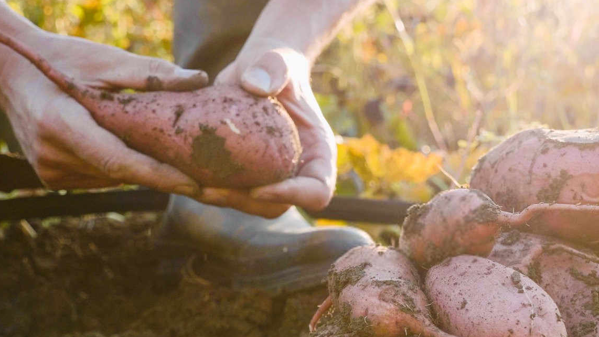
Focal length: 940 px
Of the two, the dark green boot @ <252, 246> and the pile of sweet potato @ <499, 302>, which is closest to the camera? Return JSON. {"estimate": "pile of sweet potato"}
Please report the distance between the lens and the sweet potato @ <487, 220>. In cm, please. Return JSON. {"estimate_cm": 66.3}
